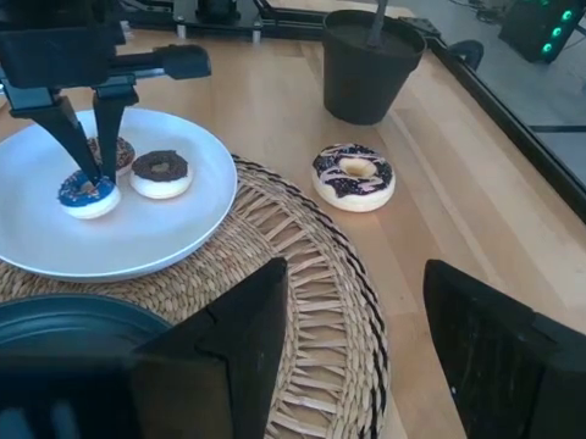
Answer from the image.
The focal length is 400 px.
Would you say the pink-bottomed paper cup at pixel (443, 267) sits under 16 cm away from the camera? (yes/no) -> I can't spot any pink-bottomed paper cup.
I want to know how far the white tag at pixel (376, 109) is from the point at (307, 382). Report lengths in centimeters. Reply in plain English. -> I'd need a view that shows the white tag, and this one doesn't.
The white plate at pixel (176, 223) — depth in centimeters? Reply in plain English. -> 33.2 cm.
